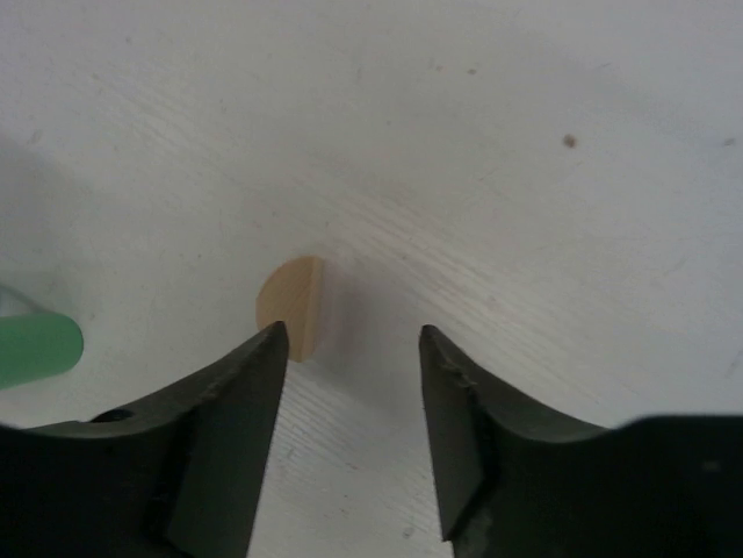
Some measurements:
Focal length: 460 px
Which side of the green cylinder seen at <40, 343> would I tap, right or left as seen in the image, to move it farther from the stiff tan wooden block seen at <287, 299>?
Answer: Right
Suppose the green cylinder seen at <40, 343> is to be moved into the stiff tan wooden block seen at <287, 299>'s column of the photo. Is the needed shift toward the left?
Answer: No
